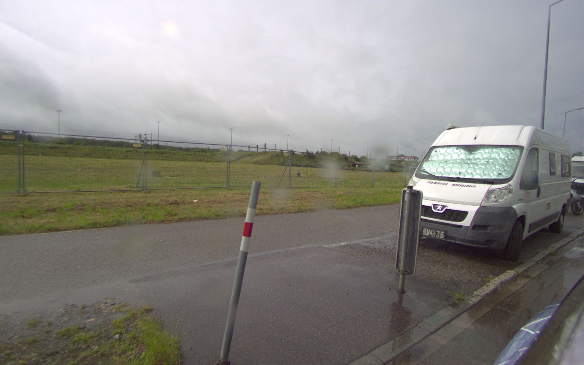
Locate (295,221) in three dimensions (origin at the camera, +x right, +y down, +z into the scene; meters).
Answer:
(0.18, 1.00, 7.37)

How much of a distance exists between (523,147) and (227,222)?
19.7ft

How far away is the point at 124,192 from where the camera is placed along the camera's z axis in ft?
35.5

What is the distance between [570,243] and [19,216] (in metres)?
11.7

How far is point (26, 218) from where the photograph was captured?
604cm

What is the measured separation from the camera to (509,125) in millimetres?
6052

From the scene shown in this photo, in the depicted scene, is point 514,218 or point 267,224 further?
point 267,224

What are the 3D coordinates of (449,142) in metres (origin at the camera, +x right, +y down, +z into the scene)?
(3.51, -0.76, 6.58)

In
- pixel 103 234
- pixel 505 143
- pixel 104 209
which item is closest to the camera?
pixel 103 234

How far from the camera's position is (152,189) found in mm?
11628

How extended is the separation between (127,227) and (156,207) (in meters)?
2.01

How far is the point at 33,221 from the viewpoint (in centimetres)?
578

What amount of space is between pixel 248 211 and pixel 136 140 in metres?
6.00

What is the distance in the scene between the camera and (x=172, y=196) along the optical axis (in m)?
9.72

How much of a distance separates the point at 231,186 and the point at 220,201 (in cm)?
470

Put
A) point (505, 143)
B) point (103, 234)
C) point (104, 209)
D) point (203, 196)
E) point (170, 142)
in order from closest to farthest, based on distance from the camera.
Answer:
point (103, 234) < point (505, 143) < point (104, 209) < point (203, 196) < point (170, 142)

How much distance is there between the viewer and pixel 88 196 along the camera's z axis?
9724mm

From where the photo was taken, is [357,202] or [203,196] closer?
[203,196]

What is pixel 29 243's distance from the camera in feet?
15.2

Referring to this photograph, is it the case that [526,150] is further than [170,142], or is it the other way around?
[170,142]

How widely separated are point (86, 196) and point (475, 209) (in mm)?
10662

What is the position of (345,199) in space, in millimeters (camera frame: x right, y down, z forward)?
(2133, 747, 11239)

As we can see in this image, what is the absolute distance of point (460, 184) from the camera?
17.9ft
